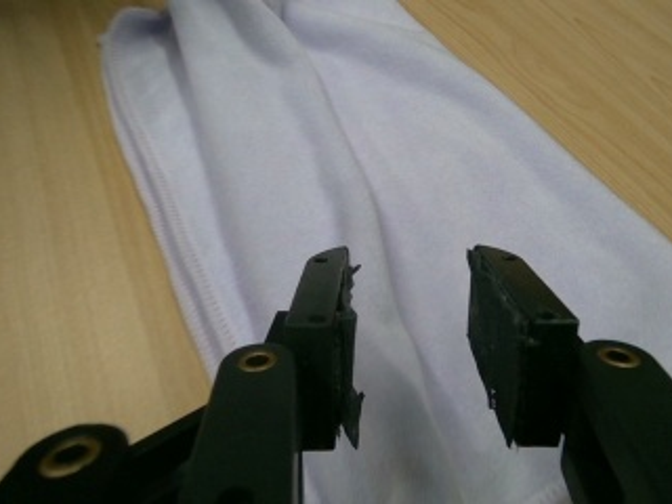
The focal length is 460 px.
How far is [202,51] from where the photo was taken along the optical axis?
10.69 inches

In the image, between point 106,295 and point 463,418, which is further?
point 106,295

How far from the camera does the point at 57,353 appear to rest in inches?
7.59

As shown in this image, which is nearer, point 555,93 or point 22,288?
point 22,288

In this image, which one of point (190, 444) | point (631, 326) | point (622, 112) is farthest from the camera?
point (622, 112)

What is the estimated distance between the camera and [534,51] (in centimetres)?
29.8

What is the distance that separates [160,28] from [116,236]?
0.518ft

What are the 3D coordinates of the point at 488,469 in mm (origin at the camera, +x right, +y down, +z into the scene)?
(56, 80, 163)

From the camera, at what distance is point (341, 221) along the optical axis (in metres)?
0.205

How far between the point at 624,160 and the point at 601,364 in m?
0.227

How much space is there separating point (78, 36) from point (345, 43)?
0.575 feet

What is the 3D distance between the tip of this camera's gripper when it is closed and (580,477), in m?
0.057

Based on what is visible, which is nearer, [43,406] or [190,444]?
[190,444]

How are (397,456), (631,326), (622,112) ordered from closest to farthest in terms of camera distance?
(397,456) → (631,326) → (622,112)

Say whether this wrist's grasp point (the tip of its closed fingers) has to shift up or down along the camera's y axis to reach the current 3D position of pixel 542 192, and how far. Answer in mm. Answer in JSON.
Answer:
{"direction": "up", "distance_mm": 38}

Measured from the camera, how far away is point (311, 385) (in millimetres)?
76

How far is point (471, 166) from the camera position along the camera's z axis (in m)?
0.242

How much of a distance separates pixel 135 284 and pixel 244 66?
13.8cm

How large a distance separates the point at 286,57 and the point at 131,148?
0.099 m

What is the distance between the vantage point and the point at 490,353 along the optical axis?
3.41 inches

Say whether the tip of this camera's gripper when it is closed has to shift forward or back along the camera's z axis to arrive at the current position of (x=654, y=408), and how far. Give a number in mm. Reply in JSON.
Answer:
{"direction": "back", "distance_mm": 55}

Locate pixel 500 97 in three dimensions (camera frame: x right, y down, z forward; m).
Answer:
(0.097, -0.090, 0.259)

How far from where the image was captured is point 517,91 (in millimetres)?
276

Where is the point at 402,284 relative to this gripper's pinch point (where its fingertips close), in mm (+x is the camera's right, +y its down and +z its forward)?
(12, 8, 95)

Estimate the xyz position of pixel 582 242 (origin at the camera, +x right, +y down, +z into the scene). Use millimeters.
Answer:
(121, -5, 214)

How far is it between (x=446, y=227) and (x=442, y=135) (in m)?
0.064

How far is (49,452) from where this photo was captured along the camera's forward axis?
0.059 meters
